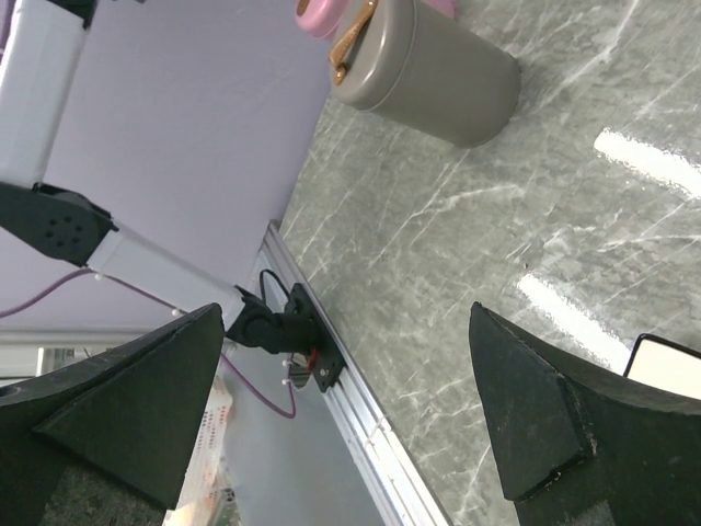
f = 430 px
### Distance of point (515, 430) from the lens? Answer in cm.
10.4 cm

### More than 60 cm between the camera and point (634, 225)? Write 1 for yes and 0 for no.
0

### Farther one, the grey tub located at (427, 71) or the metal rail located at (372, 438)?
the metal rail

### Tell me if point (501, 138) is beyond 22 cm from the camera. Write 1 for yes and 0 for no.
1

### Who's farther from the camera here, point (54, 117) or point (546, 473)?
point (54, 117)

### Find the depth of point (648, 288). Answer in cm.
31.1 cm

